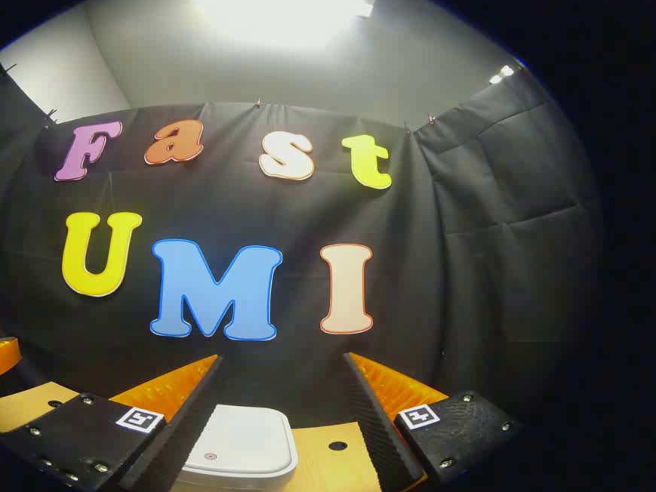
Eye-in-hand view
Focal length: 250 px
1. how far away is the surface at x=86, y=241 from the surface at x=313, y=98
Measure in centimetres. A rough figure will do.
106
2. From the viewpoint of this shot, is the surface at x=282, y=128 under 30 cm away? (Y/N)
N
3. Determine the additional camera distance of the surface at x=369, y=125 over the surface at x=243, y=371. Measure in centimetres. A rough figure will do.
38
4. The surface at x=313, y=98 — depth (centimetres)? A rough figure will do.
88
